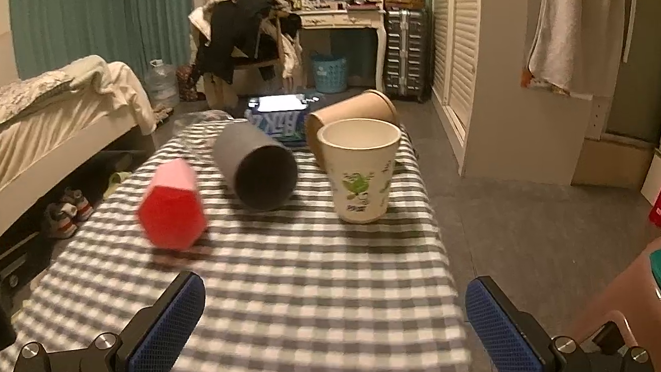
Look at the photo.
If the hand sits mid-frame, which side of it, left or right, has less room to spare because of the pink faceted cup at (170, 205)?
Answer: left
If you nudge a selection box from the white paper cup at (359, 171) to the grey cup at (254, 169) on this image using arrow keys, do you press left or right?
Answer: left
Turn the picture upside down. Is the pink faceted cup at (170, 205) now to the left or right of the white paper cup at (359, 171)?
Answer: right
